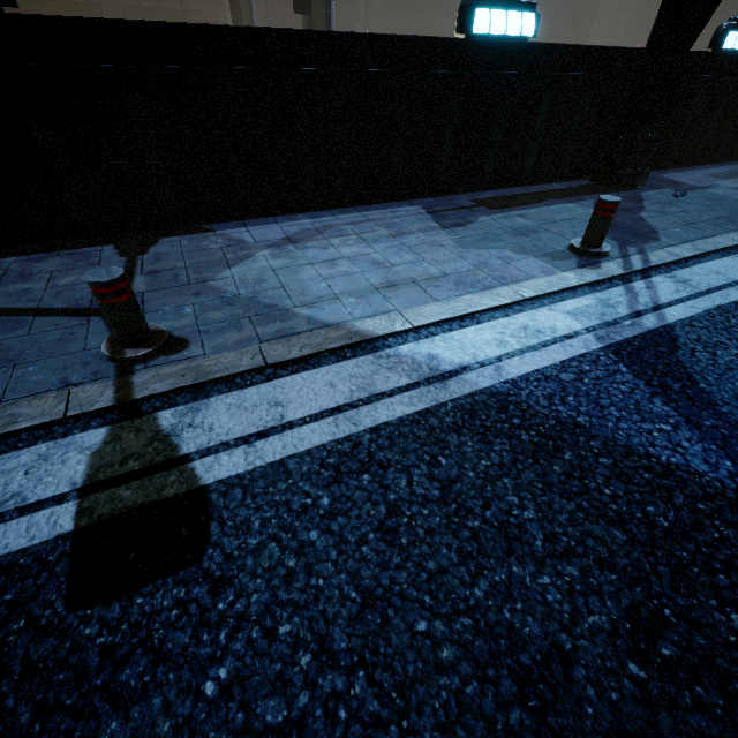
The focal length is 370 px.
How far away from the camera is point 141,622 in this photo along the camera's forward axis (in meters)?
1.48

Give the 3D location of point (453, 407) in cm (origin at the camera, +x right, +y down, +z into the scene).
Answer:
(56, 26, 244)

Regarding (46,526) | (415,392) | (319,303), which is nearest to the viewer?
(46,526)

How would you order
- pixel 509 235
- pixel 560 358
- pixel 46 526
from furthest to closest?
pixel 509 235 > pixel 560 358 > pixel 46 526

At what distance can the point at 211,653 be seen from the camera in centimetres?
141

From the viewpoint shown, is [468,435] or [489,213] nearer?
[468,435]

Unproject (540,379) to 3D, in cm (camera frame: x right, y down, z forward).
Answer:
(124, 8, 267)

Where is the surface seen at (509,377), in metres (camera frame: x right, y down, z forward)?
(1.02, 0.06, 2.68)

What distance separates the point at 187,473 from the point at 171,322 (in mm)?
1638

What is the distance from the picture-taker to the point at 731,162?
9.09 meters

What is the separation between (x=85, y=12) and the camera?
39344 mm

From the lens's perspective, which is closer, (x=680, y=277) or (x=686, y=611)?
(x=686, y=611)

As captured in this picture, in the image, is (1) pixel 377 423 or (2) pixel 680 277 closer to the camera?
(1) pixel 377 423

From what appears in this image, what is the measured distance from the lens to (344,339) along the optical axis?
9.72 feet

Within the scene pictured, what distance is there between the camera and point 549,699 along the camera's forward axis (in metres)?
1.33

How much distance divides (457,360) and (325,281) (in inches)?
66.0

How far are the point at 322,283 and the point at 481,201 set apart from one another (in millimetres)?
3790

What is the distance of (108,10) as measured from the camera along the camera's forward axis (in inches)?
1569

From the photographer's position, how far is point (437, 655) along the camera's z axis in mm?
1421

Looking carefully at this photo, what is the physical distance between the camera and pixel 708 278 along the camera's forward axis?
4.02 meters

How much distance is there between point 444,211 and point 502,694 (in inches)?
221

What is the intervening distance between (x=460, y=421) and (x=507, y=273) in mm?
2338

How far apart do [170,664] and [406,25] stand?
66.4m
